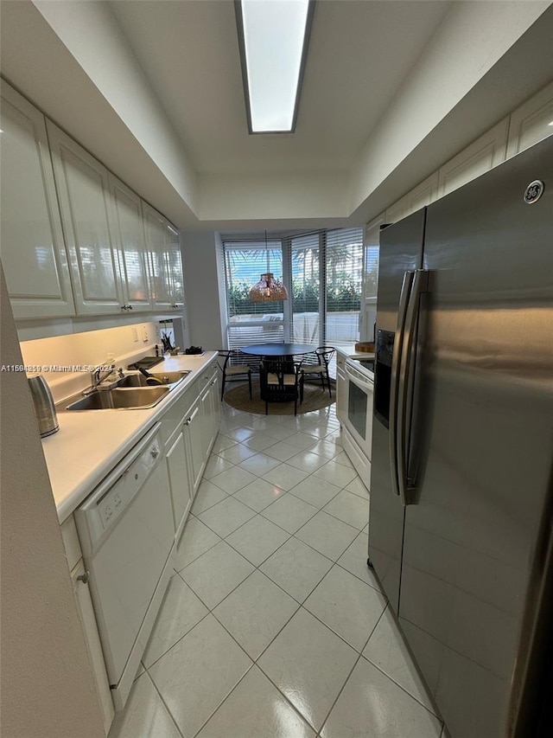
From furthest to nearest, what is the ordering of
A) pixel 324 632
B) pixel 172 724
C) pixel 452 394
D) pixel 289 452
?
1. pixel 289 452
2. pixel 324 632
3. pixel 172 724
4. pixel 452 394

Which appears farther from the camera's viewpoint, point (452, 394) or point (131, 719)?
point (131, 719)

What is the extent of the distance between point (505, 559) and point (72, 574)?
115 centimetres

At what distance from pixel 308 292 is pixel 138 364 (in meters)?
3.38

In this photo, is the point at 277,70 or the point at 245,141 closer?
the point at 277,70

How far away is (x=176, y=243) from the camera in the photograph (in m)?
3.21

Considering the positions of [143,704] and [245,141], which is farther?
[245,141]

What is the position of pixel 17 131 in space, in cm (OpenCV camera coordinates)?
(-96, -88, 106)

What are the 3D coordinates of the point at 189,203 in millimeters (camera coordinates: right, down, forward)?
(-799, -1519, 2609)

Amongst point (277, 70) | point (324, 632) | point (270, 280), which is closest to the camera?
point (324, 632)

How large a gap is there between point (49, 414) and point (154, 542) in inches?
29.2

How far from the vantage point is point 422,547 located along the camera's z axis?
1.04 meters

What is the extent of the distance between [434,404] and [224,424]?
3.00m

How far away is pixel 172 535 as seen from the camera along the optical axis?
5.19 ft

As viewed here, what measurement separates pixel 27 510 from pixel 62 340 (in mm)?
1555

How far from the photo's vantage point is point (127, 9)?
50.9 inches

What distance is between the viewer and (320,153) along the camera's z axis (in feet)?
8.61

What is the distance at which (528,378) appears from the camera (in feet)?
1.97

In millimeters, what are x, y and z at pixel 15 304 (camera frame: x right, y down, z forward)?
(-927, -228, 1009)

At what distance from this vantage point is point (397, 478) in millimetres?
1096

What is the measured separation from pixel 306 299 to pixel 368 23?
375cm

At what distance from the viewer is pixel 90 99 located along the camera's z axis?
121 centimetres

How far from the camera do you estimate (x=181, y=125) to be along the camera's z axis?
7.01ft
